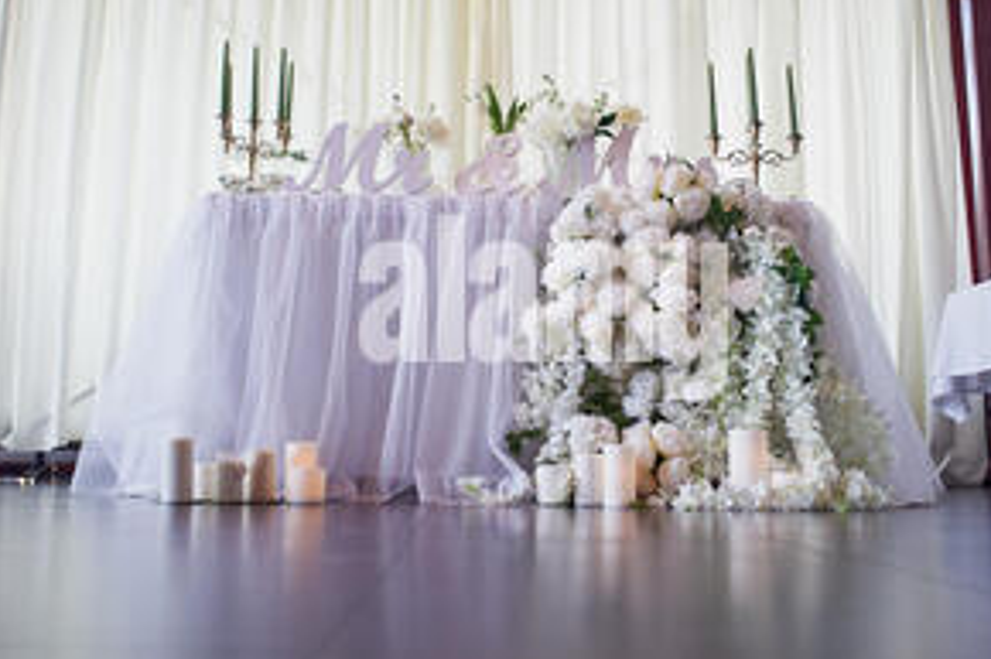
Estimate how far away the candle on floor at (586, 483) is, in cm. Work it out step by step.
Opposite edges: (586, 451), (586, 508)
Physical span ≈ 11.5 cm
Apparent span = 508 - 451 = 57 px
Focal length ≈ 1100 px
Depth = focal length * physical span / apparent span = 1100 * 11.5 / 57 = 221.9 cm
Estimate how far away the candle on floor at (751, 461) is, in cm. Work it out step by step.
Opposite edges: (748, 427), (748, 488)
Physical span ≈ 12.0 cm
Apparent span = 488 - 427 = 61 px
Depth = focal length * physical span / apparent span = 1100 * 12.0 / 61 = 216.4 cm
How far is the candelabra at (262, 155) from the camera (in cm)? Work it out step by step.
Opposite edges: (220, 157), (306, 157)
Physical span ≈ 21.9 cm
Apparent span = 306 - 220 = 86 px
Depth = focal length * physical span / apparent span = 1100 * 21.9 / 86 = 280.1 cm
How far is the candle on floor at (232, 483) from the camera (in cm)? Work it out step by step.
Opposite edges: (233, 457), (231, 503)
Physical span ≈ 9.2 cm
Apparent span = sqrt((233 - 231)^2 + (503 - 457)^2) = 46 px
Depth = focal length * physical span / apparent span = 1100 * 9.2 / 46 = 220.0 cm
